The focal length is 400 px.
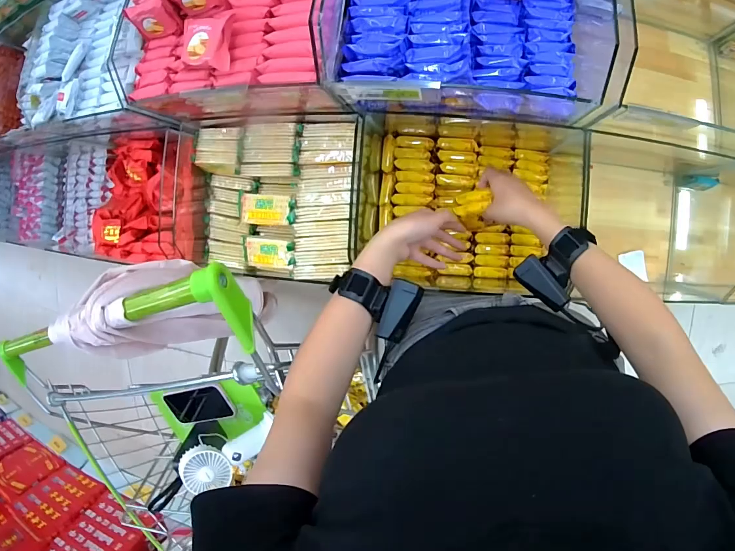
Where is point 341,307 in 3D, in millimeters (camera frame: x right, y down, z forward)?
(-28, 33, 417)

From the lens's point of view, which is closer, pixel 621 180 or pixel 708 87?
pixel 708 87

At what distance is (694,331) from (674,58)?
3.606 feet

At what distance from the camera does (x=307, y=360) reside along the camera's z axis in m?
0.38

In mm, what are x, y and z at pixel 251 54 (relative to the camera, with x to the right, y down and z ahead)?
(-144, -247, 400)

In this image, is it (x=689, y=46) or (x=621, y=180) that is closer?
(x=689, y=46)

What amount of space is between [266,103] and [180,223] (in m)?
0.26

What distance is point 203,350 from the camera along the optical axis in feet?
5.45

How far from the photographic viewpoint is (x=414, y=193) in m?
0.62

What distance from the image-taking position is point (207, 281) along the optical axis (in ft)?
1.15

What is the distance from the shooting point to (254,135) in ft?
1.85

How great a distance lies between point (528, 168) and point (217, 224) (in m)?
0.54

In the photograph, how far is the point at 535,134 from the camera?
2.033 feet

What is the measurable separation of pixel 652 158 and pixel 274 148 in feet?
2.27

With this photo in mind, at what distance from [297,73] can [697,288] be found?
816 millimetres

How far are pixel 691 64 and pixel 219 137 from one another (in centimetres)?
80.3

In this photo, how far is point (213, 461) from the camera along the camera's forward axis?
1.815 feet

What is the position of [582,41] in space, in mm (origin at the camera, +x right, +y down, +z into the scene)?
(265, -302, 395)

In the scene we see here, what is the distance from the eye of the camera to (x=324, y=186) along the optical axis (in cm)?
56.0

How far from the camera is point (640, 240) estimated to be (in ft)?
2.14
